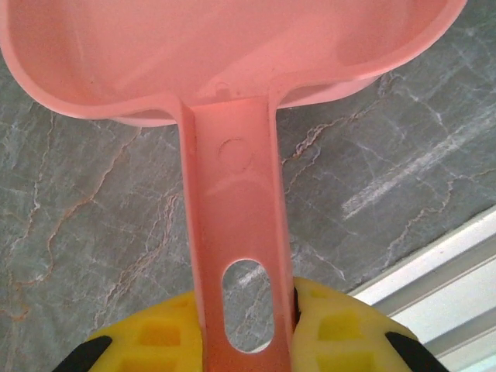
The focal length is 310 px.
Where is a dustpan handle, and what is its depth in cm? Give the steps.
Position in the image: (231, 164)
Edges: (189, 243), (287, 233)
Apparent size = sqrt((287 - 189)**2 + (243 - 233)**2) = 99 px
Real size ~ 2.6 cm
Distance from the camera = focal length * real size / apparent size = 310 * 2.6 / 99 = 8.1 cm
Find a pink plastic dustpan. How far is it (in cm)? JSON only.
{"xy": [211, 66], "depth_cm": 12.0}
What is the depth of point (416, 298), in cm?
13.7
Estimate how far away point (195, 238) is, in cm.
7.9
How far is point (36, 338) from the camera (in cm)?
16.9
